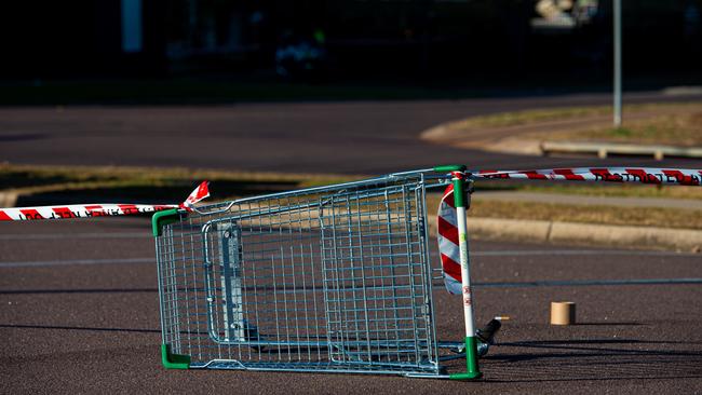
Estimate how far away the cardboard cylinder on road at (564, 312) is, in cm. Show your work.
Edges: (549, 313), (575, 313)
Actual size: about 16.8 cm
Size in pixels = 575 - 549 = 26 px
Focal length: about 2300 px
Depth = focal length * actual size / size in pixels = 2300 * 16.8 / 26 = 1486.2 cm
